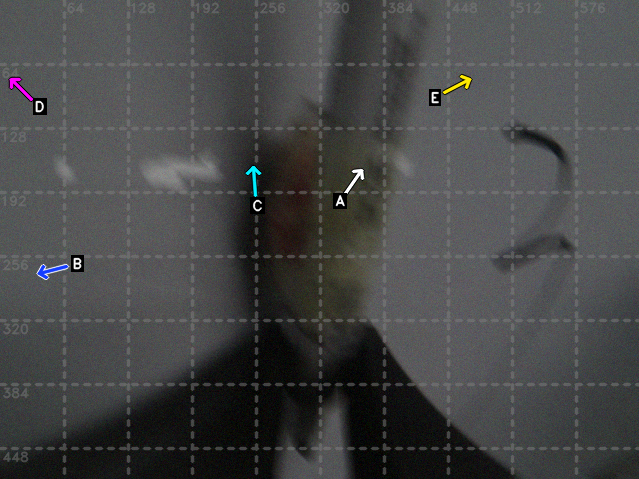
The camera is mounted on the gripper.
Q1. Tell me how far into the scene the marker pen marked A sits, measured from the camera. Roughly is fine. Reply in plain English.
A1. From the lens, the marker pen marked A is about 8cm away.

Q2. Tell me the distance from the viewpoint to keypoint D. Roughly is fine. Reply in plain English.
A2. The camera sees keypoint D at a depth of 8cm.

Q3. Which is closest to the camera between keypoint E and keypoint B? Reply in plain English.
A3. From the camera's viewpoint, the closer of keypoint E and keypoint B is keypoint B.

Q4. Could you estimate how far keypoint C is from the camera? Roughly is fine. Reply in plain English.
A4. In this image, the depth of keypoint C is roughly 11cm.

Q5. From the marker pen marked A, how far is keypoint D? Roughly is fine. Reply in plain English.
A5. Taking depth into account, the marker pen marked A and keypoint D are 6cm apart.

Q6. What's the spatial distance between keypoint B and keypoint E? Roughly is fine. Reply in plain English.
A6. Keypoint E lies at a distance from keypoint B of about 11cm.

